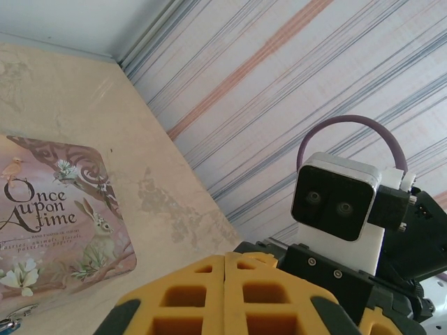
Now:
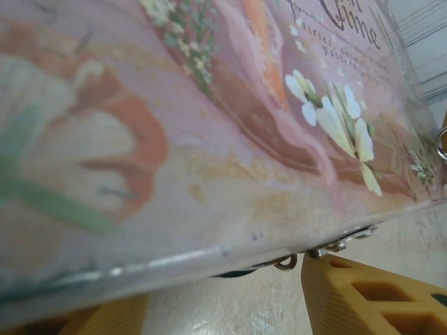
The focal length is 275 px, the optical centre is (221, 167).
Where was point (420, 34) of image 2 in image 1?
[214, 149]
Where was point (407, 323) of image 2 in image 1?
on the gripper
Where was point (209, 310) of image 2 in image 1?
out of view
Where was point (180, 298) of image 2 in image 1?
out of view
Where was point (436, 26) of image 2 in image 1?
[220, 144]
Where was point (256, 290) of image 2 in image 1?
out of view
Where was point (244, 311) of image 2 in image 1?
out of view
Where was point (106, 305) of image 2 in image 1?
on the gripper
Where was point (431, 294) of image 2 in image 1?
on the gripper
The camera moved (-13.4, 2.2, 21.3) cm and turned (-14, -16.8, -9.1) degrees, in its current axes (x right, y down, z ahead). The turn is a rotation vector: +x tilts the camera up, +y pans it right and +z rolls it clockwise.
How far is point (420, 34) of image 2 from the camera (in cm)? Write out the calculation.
In image 1: (214, 149)
Lens distortion: small
With the camera's turn undone = (214, 149) rotated by (14, 16.8, 9.1) degrees = (307, 83)
Shift in x = 307 - 420 = -113 px
Pixels from centre = 307 - 221 = 86 px
Depth = (focal length · move right - pixels from centre · move ahead) / shift = (275 · (-13.4) - 86 · 21.3) / (-113) = (-3685 - 1831.8) / (-113) = -5516.8 / (-113) = 48.8 cm
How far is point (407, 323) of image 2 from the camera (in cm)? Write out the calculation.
In image 1: it moves with the camera, so can't triangulate
Estimated depth ≈ 5.9 cm
